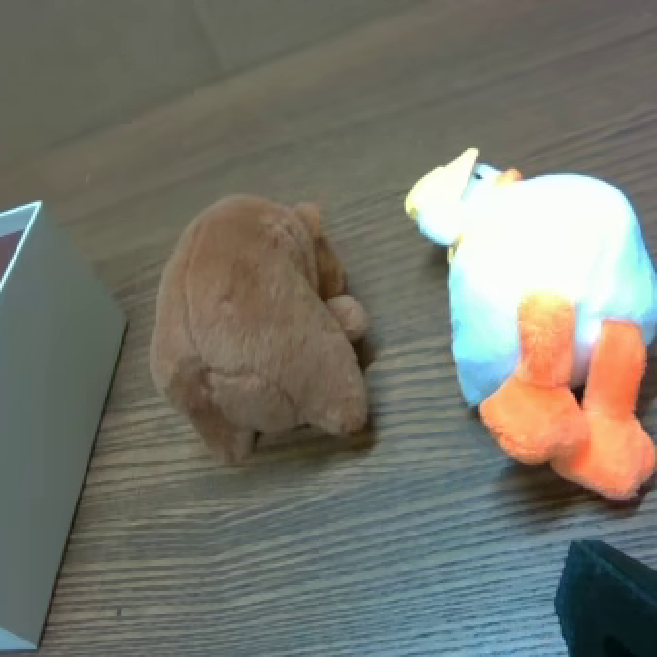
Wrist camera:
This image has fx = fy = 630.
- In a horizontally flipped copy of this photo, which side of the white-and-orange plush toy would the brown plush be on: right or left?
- right
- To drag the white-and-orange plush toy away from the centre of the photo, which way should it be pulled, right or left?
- right
